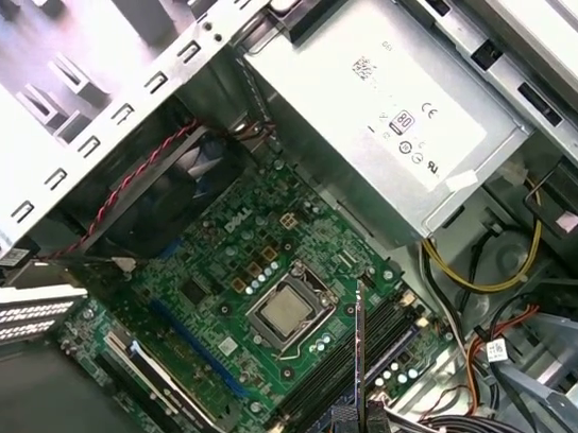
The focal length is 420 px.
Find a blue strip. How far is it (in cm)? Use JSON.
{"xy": [156, 305], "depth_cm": 34.8}
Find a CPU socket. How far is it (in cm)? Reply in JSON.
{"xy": [300, 302], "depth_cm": 35.0}
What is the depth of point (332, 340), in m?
0.353
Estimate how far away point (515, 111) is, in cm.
21.6
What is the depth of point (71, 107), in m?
0.359
